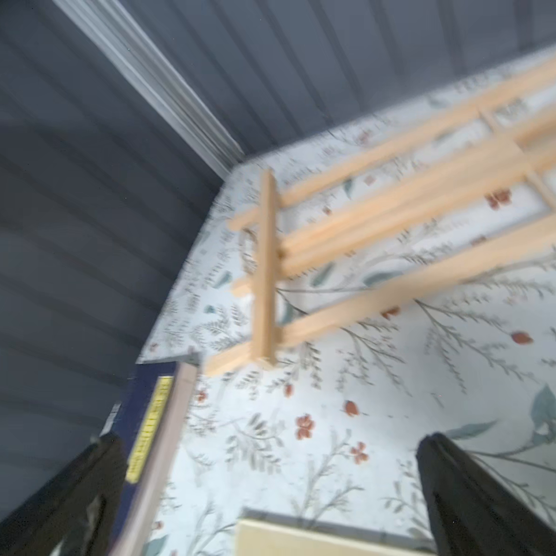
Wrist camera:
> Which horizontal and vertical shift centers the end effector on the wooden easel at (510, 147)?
right: 6.6 inches, up: 2.5 inches
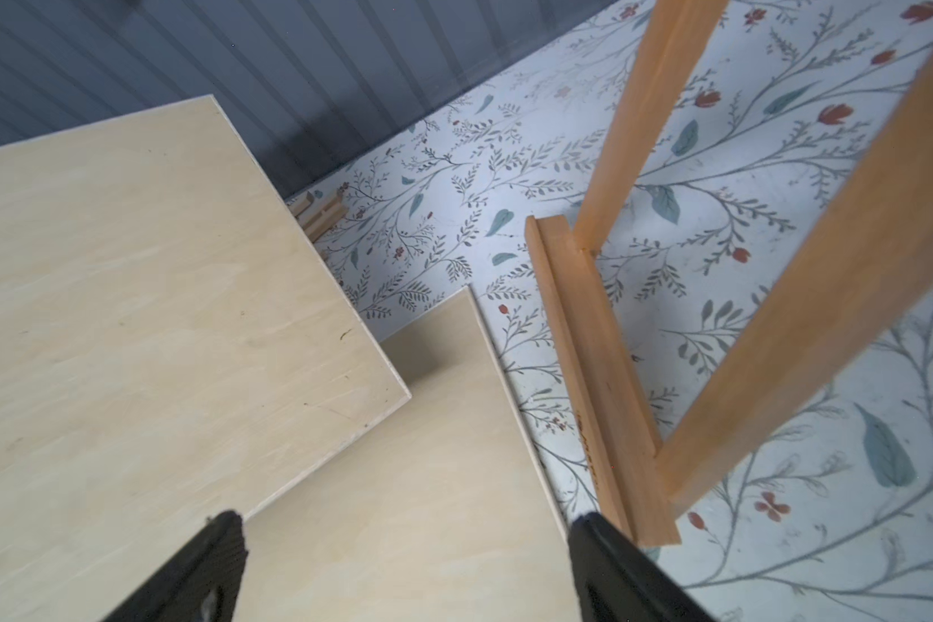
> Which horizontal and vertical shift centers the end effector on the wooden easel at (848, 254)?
right: 3.5 inches, up: 2.5 inches
